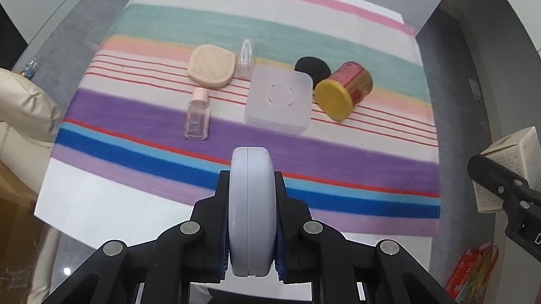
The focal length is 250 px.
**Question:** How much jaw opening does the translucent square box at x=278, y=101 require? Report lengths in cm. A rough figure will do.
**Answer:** Looks like 8 cm.

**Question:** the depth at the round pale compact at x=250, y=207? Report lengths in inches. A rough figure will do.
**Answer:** It's roughly 3 in from the lens.

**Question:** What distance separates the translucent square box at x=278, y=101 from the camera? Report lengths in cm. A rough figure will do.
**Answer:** Around 30 cm.

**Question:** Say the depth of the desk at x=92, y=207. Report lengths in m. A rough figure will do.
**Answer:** 0.25 m or so.

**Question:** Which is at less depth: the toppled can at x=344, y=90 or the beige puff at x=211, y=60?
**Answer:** Going with the toppled can.

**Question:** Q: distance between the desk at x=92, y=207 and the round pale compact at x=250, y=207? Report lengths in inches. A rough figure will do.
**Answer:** Roughly 10 in.

